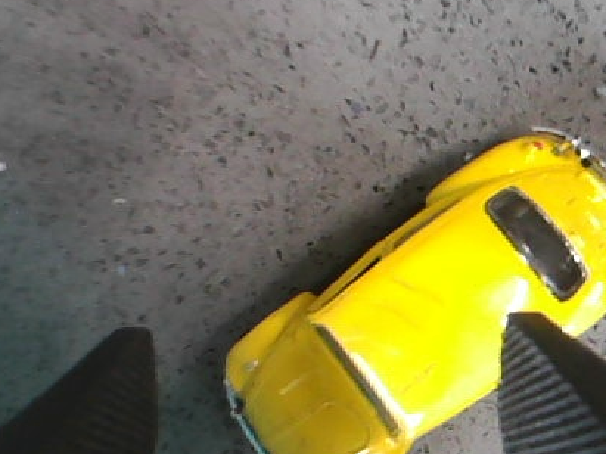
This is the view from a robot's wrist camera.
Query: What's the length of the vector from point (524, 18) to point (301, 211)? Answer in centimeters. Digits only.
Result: 8.4
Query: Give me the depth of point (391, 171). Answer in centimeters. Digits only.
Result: 20.7
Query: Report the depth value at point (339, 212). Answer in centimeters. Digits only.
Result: 21.2
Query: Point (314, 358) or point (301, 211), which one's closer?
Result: point (314, 358)
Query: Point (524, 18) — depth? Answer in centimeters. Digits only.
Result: 19.4
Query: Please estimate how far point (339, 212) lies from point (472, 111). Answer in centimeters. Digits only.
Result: 4.8
